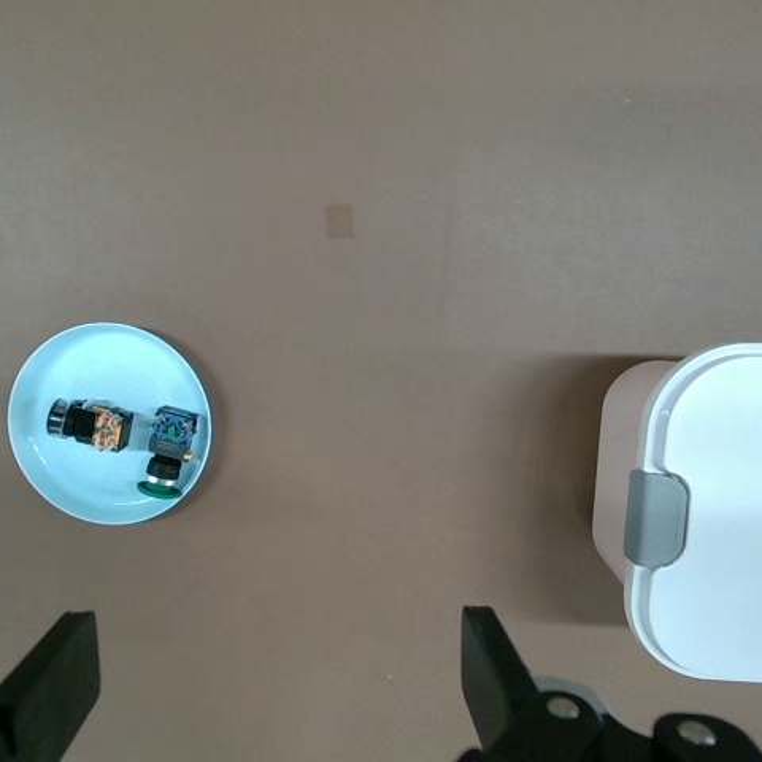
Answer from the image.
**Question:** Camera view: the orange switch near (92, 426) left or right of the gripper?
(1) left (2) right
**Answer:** 1

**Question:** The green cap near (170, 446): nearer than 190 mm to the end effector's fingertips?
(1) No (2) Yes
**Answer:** 1

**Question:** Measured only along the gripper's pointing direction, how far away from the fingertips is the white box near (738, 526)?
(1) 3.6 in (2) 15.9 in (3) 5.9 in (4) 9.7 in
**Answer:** 4

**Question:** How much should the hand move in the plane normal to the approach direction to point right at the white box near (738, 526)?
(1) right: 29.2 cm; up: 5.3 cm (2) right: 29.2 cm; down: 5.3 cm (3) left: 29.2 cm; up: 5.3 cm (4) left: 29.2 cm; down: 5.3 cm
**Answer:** 2

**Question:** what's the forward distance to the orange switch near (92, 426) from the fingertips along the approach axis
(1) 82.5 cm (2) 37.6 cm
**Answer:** 2

